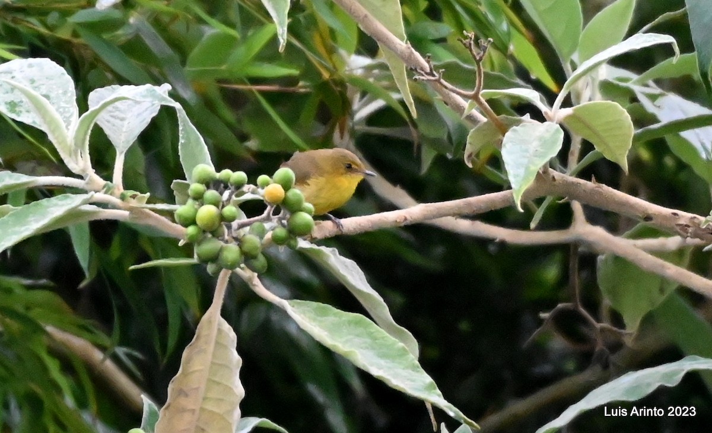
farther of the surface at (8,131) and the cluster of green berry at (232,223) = The surface at (8,131)
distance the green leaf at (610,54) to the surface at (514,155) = 117 millimeters
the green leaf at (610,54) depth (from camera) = 696 millimeters
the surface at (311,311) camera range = 662 millimeters
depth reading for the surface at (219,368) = 667 millimeters
